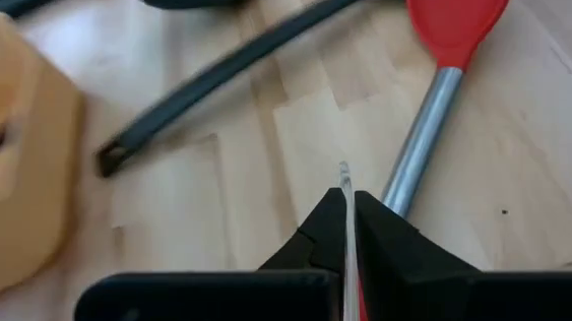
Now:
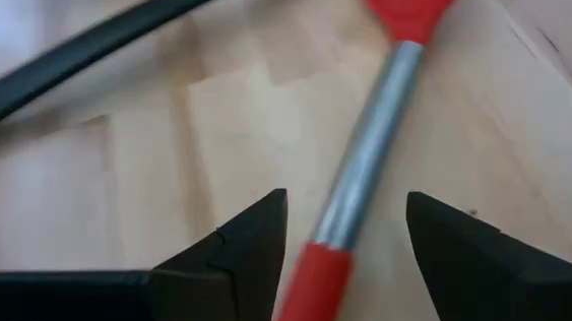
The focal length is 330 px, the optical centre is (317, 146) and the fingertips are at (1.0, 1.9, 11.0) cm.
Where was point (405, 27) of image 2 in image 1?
[449, 55]
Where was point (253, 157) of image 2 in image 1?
[324, 165]
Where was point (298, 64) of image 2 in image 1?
[358, 88]
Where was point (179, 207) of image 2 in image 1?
[271, 204]
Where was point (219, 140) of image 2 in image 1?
[299, 152]
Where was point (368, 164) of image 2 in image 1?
[412, 172]
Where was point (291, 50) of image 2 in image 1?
[352, 76]
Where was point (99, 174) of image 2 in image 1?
[212, 179]
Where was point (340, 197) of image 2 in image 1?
[391, 198]
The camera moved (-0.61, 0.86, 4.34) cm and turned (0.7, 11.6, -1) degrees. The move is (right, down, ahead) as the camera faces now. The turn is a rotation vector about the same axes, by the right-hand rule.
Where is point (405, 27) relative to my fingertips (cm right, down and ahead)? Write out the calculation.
In image 1: (449, 55)
Lens distortion: small
Corrected for the turn = (449, 55) rotated by (-0.7, -11.6, 1) degrees = (378, 66)
Shift in y = 66 - 27 = 39 px
Pixels from centre = 66 - 146 = -80 px
Depth = (focal length * move down - pixels from centre * move ahead) / shift = (330 * 0.86 - (-80) * 4.34) / 39 = (283.8 - (-347.2)) / 39 = 631 / 39 = 16.2 cm
Right of the camera = (x - centre x) * depth / focal length = (405 - 317) * 16.2 / 330 = 4.3 cm
Down from the camera = (y - centre y) * depth / focal length = (27 - 146) * 16.2 / 330 = -5.8 cm
From the fingertips = (right, down, depth) - fingertips = (4.3, -5.8, 16.2) - (1.0, 1.9, 11.0) = (3.3, -7.7, 5.2) cm
Between the fingers? no
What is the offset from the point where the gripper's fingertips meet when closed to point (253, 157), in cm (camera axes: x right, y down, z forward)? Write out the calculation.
In image 1: (324, 165)
Lens distortion: small
Corrected for the turn = (324, 165) rotated by (-0.7, -11.6, 1) degrees = (256, 169)
Shift in y = 169 - 157 = 12 px
Pixels from centre = 169 - 146 = 23 px
Depth = (focal length * move down - pixels from centre * move ahead) / shift = (330 * 0.86 - 23 * 4.34) / 12 = (283.8 - 99.82) / 12 = 183.98 / 12 = 15.3 cm
Right of the camera = (x - centre x) * depth / focal length = (253 - 317) * 15.3 / 330 = -3.0 cm
Down from the camera = (y - centre y) * depth / focal length = (157 - 146) * 15.3 / 330 = 0.5 cm
From the fingertips = (right, down, depth) - fingertips = (-3.0, 0.5, 15.3) - (1.0, 1.9, 11.0) = (-4.0, -1.4, 4.3) cm
Between the fingers? no
